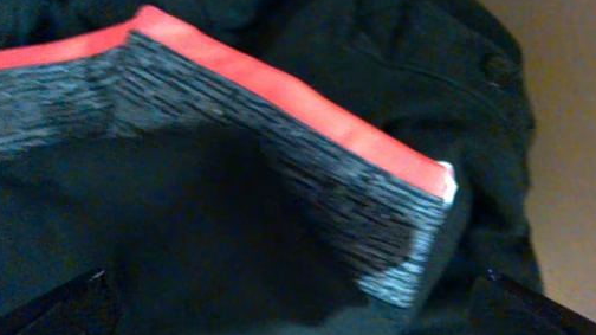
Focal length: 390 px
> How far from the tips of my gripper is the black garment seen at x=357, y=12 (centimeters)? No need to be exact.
9 cm
